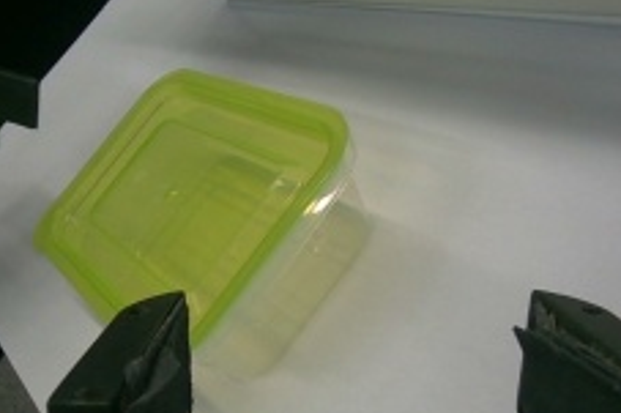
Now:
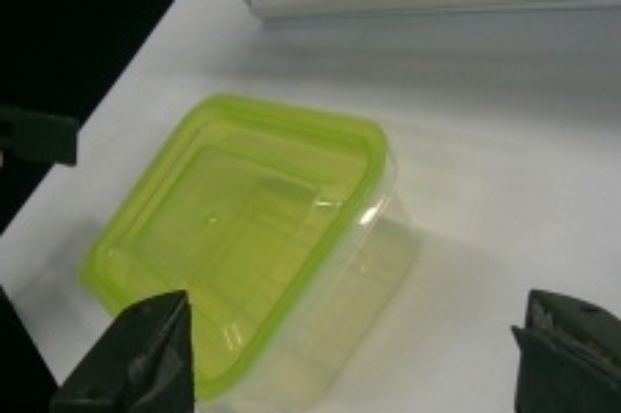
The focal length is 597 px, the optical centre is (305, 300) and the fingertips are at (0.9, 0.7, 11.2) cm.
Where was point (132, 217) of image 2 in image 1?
[90, 185]
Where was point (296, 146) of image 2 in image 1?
[259, 127]
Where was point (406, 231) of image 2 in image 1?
[359, 214]
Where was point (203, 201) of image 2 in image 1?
[163, 174]
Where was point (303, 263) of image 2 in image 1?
[261, 241]
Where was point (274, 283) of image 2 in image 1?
[232, 258]
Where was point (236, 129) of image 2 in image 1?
[199, 106]
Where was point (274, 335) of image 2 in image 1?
[230, 308]
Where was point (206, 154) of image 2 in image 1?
[168, 128]
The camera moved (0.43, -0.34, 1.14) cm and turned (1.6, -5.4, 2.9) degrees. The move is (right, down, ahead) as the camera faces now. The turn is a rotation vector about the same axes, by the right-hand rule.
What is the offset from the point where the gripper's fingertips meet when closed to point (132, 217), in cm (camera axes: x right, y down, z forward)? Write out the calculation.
Match in image 1: (90, 185)
Lens distortion: small, but there's too little parallax to triangulate reliably
Estimated depth ≈ 28.0 cm
Right of the camera = (x - centre x) · depth / focal length = (132 - 305) · 28.0 / 597 = -8.1 cm
Down from the camera = (y - centre y) · depth / focal length = (217 - 300) · 28.0 / 597 = -3.9 cm
From the fingertips = (right, down, depth) - fingertips = (-8.1, -3.9, 28.0) - (0.9, 0.7, 11.2) = (-9.0, -4.6, 16.8) cm
Between the fingers? no
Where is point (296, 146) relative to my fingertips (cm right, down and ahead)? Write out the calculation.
Match in image 1: (259, 127)
Lens distortion: small
Corrected for the turn = (259, 127) rotated by (-1.6, 5.4, -2.9) degrees = (307, 147)
Parallax in x = 307 - 296 = 11 px
Pixels from centre = 307 - 305 = 2 px
Depth = (focal length · move right - pixels from centre · move ahead) / parallax = (597 · 0.43 - 2 · 1.14) / 11 = (256.71 - 2.28) / 11 = 254.43 / 11 = 23.1 cm
Right of the camera = (x - centre x) · depth / focal length = (296 - 305) · 23.1 / 597 = -0.3 cm
Down from the camera = (y - centre y) · depth / focal length = (146 - 300) · 23.1 / 597 = -6.0 cm
From the fingertips = (right, down, depth) - fingertips = (-0.3, -6.0, 23.1) - (0.9, 0.7, 11.2) = (-1.2, -6.7, 11.9) cm
Between the fingers? no
